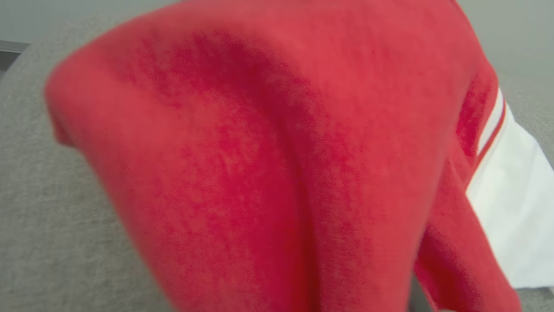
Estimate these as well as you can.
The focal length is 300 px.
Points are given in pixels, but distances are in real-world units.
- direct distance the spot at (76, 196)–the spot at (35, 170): 2.4 centimetres.
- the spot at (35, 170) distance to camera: 13.2 centimetres.
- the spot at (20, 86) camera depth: 16.6 centimetres.
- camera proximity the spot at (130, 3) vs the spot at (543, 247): The spot at (543, 247).
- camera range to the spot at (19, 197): 12.6 centimetres.
